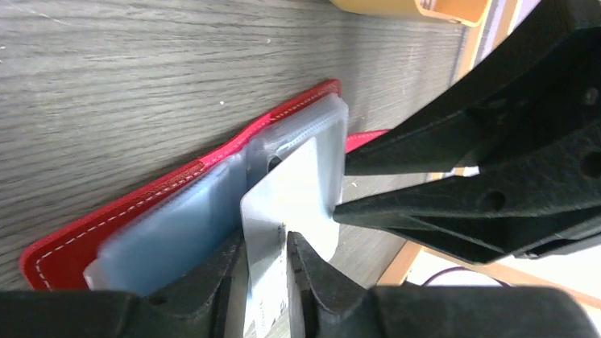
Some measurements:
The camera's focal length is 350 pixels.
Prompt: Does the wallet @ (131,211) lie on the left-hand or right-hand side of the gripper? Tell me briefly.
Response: Relative to the end effector, the wallet @ (131,211) falls on the left.

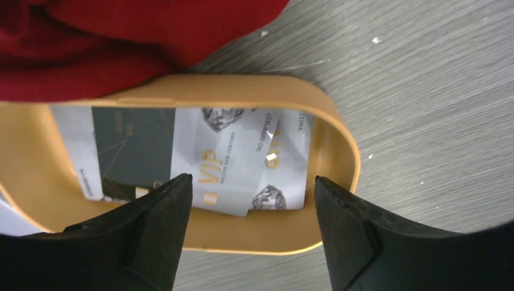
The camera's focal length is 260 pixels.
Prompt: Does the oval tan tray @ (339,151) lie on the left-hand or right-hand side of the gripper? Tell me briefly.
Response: Relative to the end effector, the oval tan tray @ (339,151) falls on the right.

